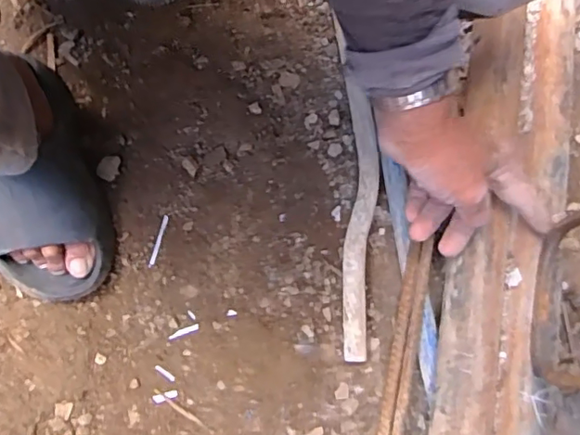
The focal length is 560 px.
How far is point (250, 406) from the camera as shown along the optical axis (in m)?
0.536

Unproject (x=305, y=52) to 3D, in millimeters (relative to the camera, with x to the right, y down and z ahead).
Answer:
(15, -188, 628)

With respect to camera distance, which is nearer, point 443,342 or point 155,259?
point 443,342

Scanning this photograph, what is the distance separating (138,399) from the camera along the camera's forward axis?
0.532m

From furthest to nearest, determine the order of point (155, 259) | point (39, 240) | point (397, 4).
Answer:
point (155, 259), point (39, 240), point (397, 4)

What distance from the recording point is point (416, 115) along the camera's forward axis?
0.409m

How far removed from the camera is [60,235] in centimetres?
50.3

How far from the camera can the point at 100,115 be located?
0.590 m

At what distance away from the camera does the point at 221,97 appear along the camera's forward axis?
60.3cm

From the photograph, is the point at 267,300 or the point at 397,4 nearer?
the point at 397,4

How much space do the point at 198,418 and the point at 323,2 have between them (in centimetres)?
47.0

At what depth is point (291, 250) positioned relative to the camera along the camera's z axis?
57.9 cm

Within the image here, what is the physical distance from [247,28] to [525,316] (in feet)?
1.337

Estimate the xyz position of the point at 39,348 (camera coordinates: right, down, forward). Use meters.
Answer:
(-0.248, 0.129, 0.527)

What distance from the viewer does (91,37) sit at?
1.986 feet

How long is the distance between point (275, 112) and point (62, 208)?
24.7 centimetres

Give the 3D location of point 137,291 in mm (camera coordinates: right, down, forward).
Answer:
(-155, 75, 551)

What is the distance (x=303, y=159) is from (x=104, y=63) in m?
0.248

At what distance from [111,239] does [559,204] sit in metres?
0.423

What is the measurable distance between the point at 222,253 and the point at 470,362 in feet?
0.815

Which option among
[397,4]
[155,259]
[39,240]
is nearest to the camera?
[397,4]

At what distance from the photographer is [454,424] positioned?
0.472 meters
